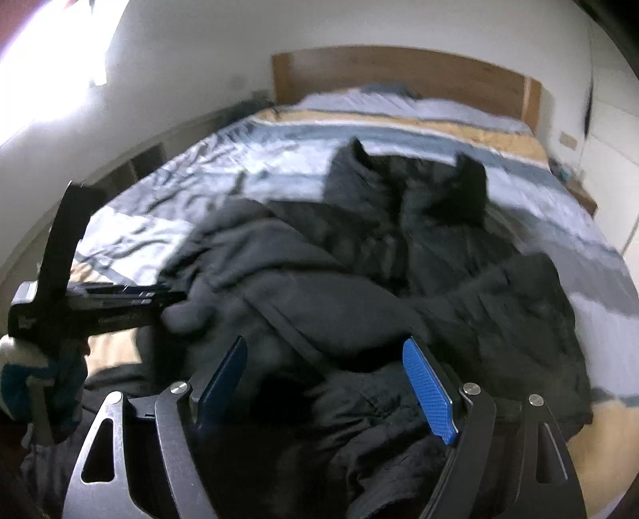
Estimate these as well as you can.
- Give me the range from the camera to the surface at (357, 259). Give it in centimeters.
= 30.2
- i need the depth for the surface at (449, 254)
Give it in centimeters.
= 28.6
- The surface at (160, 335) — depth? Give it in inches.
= 6.8
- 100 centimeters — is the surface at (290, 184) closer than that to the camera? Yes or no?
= Yes.
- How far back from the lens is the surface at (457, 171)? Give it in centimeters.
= 35.1
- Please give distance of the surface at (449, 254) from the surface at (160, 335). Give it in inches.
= 13.0
